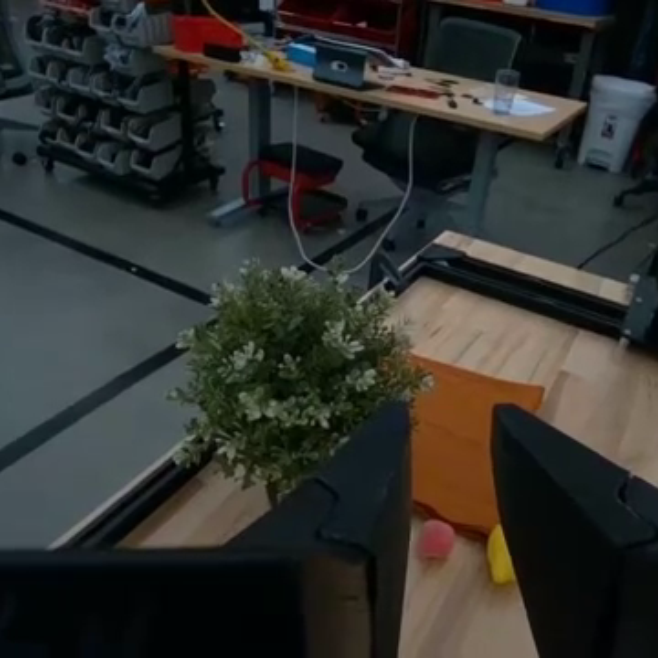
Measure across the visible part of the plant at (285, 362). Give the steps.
Real size ≈ 17.5 cm
Edge pixels: (185, 438), (378, 293)
Size in pixels = √((378 − 185)² + (438 − 293)²) = 241 px
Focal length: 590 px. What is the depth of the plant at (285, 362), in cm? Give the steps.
Depth = focal length × real size / size in pixels = 590 × 17.5 / 241 = 42.8 cm
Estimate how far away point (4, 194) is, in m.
3.103
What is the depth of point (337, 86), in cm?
247.5
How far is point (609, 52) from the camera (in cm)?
479.7
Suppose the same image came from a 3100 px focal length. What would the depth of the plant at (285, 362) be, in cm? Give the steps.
Depth = focal length × real size / size in pixels = 3100 × 17.5 / 241 = 225.1 cm
